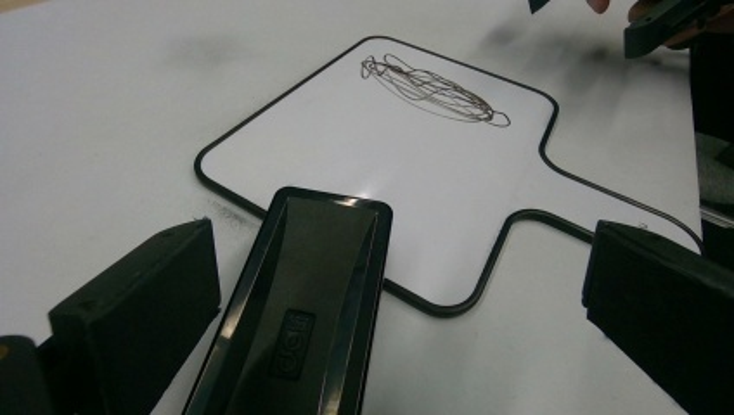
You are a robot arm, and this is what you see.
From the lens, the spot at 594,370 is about 15.0 centimetres away.
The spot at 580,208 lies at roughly 20.4 centimetres from the camera.
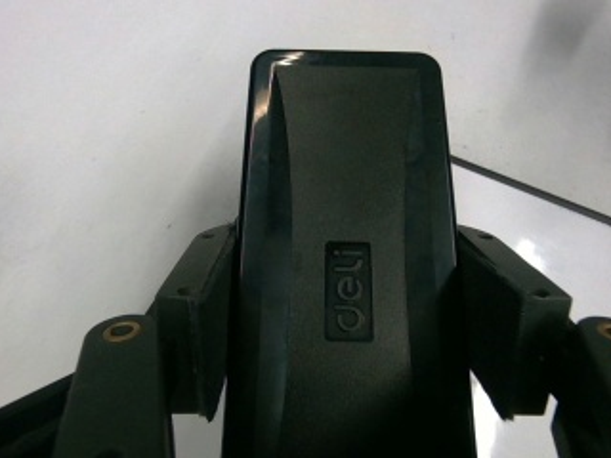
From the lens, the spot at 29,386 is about 13.7 centimetres away.
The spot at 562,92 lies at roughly 18.2 centimetres from the camera.
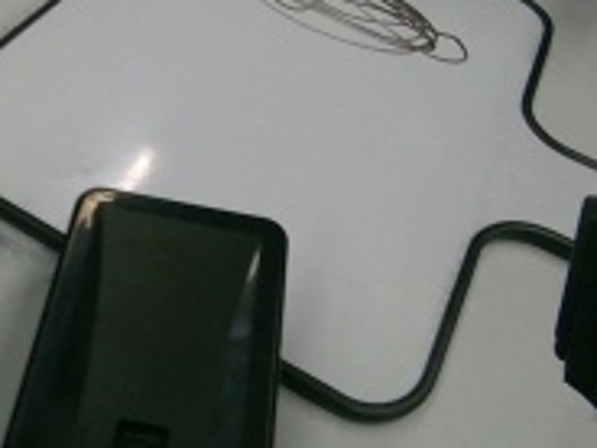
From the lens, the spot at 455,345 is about 19.8 centimetres away.
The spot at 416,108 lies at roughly 24.9 centimetres from the camera.
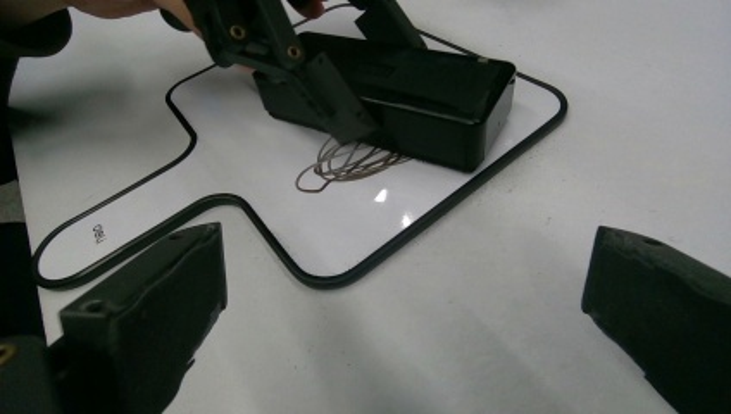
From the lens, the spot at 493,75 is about 16.0 centimetres away.
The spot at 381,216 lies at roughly 16.2 centimetres from the camera.
